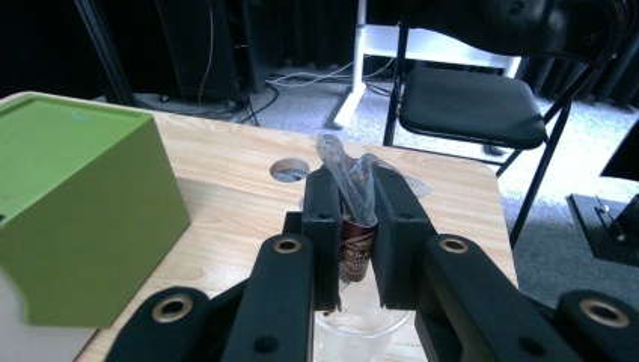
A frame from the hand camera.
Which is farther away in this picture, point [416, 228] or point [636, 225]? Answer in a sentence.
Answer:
Out of point [416, 228] and point [636, 225], the one further from the camera is point [636, 225].
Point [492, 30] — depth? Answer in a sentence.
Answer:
The camera is separated from point [492, 30] by 26.5 inches.
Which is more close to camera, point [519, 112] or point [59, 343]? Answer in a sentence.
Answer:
Between point [519, 112] and point [59, 343], the one closer to the camera is point [59, 343].
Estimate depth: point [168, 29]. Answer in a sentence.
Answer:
Point [168, 29] has a depth from the camera of 55.4 inches.
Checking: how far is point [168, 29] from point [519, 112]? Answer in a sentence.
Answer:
distance from point [168, 29] to point [519, 112] is roughly 54.5 inches
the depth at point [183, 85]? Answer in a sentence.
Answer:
As far as I can tell, point [183, 85] is 61.7 inches from the camera.
